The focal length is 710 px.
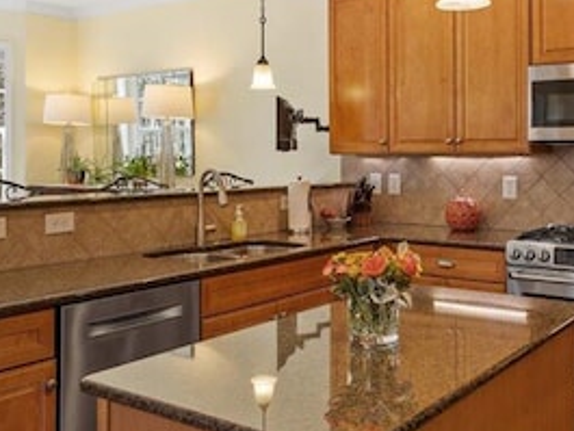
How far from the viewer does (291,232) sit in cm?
426

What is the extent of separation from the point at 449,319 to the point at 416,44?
2.54 m

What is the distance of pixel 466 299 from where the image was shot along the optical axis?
87.4 inches

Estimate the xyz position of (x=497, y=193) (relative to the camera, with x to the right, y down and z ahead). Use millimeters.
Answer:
(1287, -134, 4215)

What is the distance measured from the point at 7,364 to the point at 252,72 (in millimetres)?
3717

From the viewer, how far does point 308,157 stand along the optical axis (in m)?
5.32

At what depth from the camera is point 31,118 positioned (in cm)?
702

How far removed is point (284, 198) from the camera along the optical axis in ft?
14.2

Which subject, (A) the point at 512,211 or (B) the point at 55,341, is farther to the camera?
(A) the point at 512,211

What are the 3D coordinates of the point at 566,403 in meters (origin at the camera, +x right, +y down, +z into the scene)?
(0.81, 0.54, 2.00)

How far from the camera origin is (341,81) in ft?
14.9

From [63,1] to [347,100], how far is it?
3.67 m

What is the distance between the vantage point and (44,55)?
7086 mm

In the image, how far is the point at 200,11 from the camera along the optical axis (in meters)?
6.09

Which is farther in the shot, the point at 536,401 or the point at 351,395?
the point at 536,401

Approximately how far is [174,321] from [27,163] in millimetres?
4641

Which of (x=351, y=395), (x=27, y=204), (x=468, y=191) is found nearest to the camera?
(x=351, y=395)

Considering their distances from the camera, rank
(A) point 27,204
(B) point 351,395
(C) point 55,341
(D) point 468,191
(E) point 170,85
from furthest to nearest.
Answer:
1. (E) point 170,85
2. (D) point 468,191
3. (A) point 27,204
4. (C) point 55,341
5. (B) point 351,395

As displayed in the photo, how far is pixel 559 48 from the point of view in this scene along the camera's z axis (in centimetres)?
359

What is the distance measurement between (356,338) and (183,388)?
1.49ft

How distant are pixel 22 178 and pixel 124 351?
4.76m

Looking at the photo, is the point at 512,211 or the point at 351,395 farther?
the point at 512,211

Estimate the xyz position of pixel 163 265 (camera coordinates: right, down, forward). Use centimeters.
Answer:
(-51, 20, 314)
